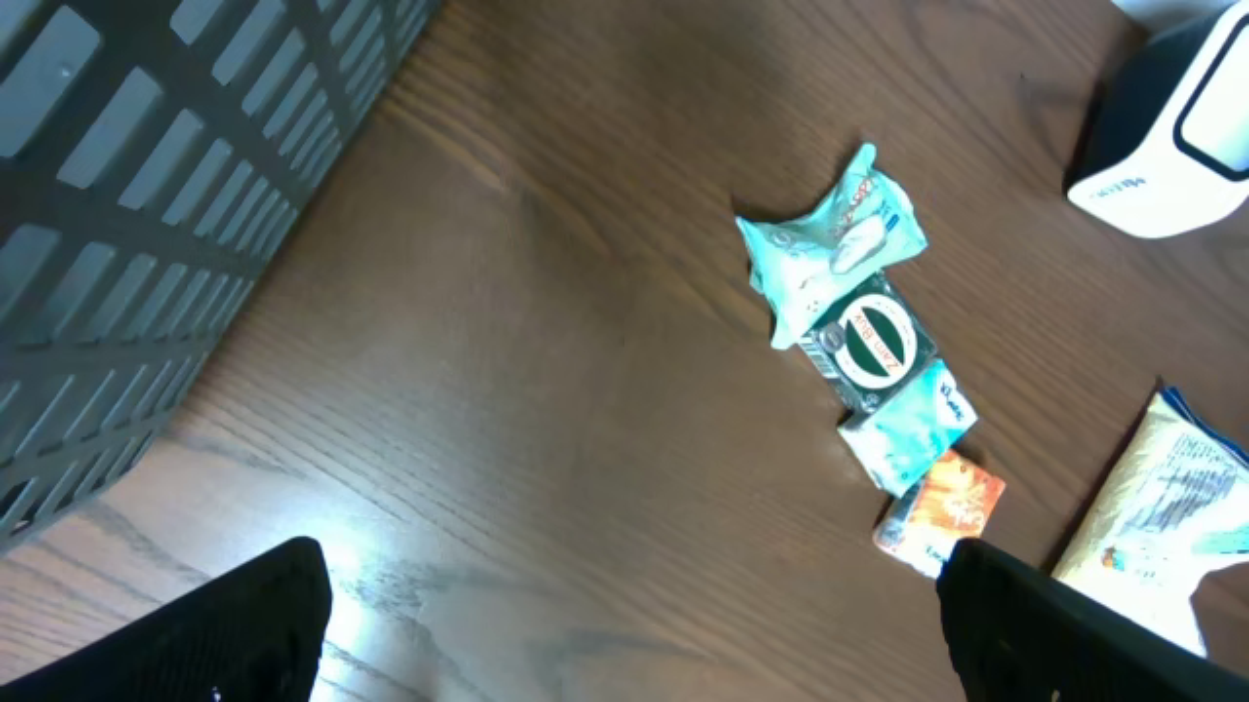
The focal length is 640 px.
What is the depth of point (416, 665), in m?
0.34
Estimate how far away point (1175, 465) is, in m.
0.42
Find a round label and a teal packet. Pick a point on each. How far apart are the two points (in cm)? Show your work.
Round label: at (883, 342), depth: about 37.6 cm
Teal packet: at (816, 252), depth: about 35.5 cm
Offset in the image plane: about 6.8 cm
Depth offset = 37.6 - 35.5 = 2.1 cm
Straight-line distance = sqrt(offset in the image plane^2 + depth offset^2) = sqrt(6.8^2 + 2.1^2) = 7.1 cm
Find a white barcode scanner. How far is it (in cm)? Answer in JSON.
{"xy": [1160, 182], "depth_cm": 39.2}
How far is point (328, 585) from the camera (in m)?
0.10
